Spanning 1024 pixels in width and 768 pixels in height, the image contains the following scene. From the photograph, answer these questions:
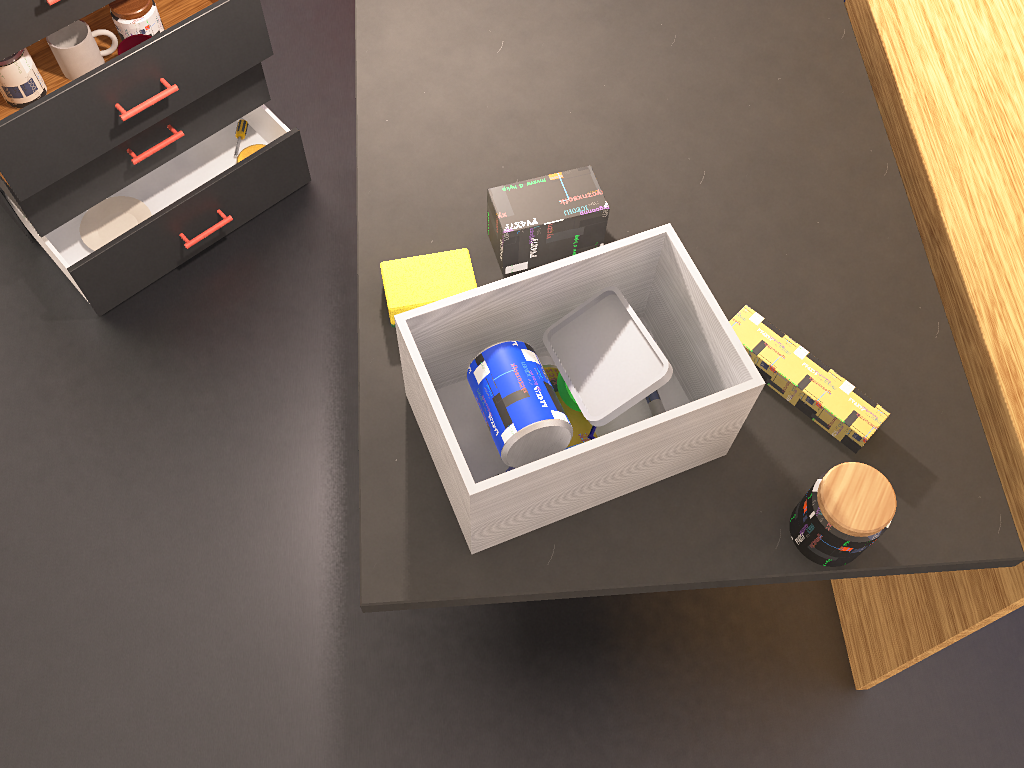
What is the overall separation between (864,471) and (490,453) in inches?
15.10

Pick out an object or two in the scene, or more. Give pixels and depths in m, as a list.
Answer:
- can [518,403]: 0.932 m
- sponge [425,279]: 1.133 m

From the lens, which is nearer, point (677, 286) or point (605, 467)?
point (605, 467)

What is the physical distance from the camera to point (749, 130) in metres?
1.301

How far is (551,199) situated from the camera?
3.728 ft

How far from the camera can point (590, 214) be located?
1.131 meters

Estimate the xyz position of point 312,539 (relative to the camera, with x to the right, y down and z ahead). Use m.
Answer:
(-0.357, 0.278, 1.769)

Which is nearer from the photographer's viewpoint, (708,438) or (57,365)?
(708,438)

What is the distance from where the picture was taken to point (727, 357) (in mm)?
975

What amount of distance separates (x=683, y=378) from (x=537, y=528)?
23.7 cm

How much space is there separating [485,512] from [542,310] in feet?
0.784

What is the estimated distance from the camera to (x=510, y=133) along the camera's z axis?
1288 millimetres

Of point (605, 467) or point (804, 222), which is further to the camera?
point (804, 222)

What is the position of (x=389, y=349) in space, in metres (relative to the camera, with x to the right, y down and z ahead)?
(-0.140, -0.040, 1.135)

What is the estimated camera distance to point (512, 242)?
1.133 metres

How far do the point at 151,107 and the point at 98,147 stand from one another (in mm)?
114

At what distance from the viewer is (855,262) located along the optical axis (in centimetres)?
120.8

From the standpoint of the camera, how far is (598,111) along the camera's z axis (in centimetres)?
130.9
